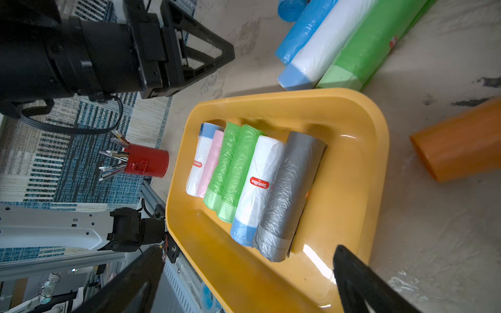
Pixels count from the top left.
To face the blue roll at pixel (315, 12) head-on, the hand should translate 9.1 centimetres to the right and 14.4 centimetres up.
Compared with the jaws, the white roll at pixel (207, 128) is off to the left.
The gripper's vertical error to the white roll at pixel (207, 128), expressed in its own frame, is 2.9 centimetres down.
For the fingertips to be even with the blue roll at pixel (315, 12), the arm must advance 23.3 centimetres.
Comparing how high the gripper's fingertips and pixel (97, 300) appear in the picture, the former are higher.
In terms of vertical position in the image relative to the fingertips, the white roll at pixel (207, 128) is further up.
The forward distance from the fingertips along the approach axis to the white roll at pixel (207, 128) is 28.7 centimetres.
